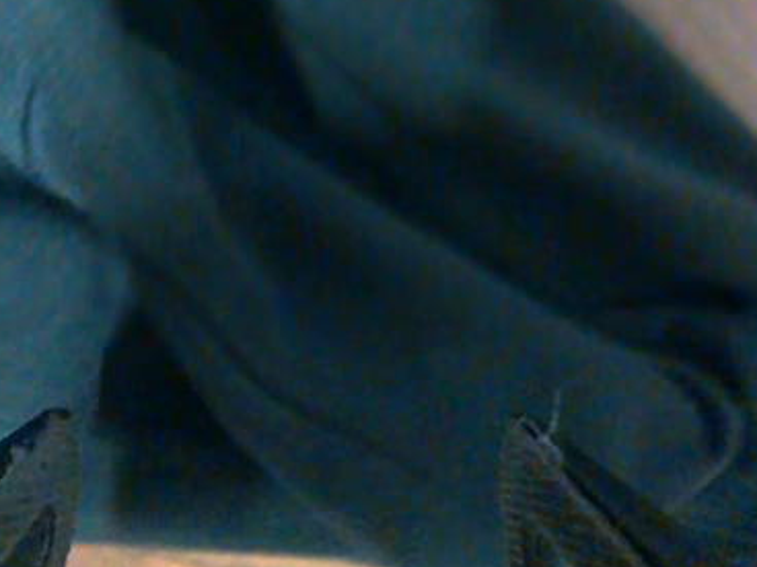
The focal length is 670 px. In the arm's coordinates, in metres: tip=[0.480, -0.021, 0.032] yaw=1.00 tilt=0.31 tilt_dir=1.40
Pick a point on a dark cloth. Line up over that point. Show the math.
Dark cloth: at (317, 224)
Where the gripper would land: (231, 335)
Offset right in the picture ≈ 0.018 m
Offset up in the picture ≈ 0.022 m
Picture right, in the arm's axes = (cos(yaw), sin(yaw)) = (cos(1.00), sin(1.00)) = (0.540, 0.841)
Picture up, in the arm's axes = (-sin(yaw), cos(yaw)) = (-0.841, 0.540)
Move = offset right × picture right + offset up × picture up = 0.018 × (0.540, 0.841) + 0.022 × (-0.841, 0.540) = (-0.009, 0.027) m
Goal = tip + move = (0.480, -0.021) + (-0.009, 0.027) = (0.471, 0.006) m
Distance to move = √((-0.009)² + 0.027²) = 0.028 m
Lined up already (within 0.02 m)? 0.028 ≥ 0.02, so no
